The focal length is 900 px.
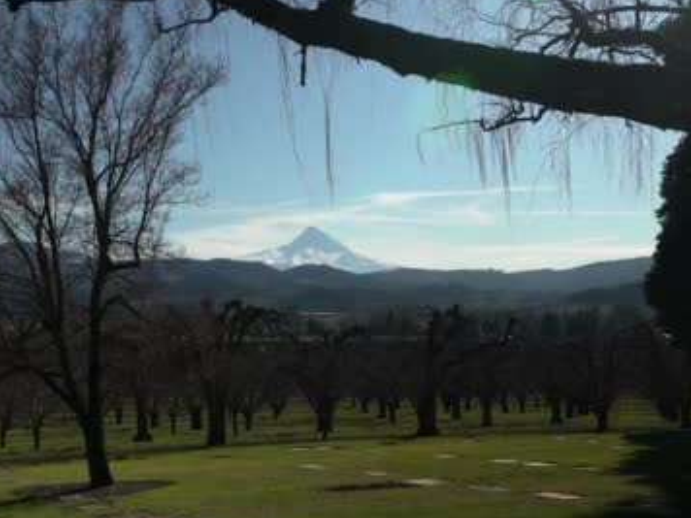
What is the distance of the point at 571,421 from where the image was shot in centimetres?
5463

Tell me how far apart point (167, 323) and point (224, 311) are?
13.9 m

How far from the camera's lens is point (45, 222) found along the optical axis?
1894cm

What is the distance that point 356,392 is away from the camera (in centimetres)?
7007

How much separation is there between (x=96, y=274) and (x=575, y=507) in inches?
464

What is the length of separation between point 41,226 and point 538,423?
37224 mm

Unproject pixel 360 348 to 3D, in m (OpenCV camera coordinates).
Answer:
(0.95, 5.92, 59.39)

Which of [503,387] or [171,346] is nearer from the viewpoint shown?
[171,346]

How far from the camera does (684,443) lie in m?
23.2

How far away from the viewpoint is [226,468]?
21.6 m

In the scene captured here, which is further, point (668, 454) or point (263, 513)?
point (668, 454)

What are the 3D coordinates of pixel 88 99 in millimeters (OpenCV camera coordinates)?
(-5303, -3278, 18442)

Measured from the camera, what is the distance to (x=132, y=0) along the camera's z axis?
15.0ft

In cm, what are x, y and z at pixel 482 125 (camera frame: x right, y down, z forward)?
(79, -77, 520)

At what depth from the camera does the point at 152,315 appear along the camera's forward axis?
22767 mm

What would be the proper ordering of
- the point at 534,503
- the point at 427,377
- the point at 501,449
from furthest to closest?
the point at 427,377 > the point at 501,449 > the point at 534,503

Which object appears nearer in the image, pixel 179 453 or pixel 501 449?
pixel 501 449

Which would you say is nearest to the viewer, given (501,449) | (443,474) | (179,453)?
(443,474)

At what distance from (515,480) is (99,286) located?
9.44 meters

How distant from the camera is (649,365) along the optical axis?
159 feet

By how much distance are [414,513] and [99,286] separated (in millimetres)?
10309

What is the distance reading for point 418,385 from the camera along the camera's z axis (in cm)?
4978

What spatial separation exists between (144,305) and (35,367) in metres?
3.38
